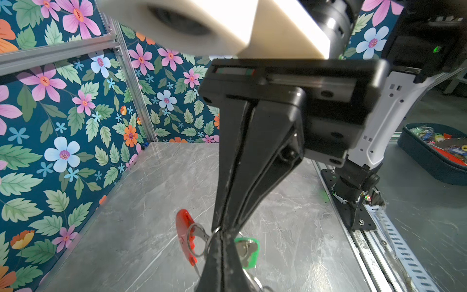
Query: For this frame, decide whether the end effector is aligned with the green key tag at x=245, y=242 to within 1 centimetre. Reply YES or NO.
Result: NO
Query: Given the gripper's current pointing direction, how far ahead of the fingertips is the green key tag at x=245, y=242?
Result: 0.3 inches
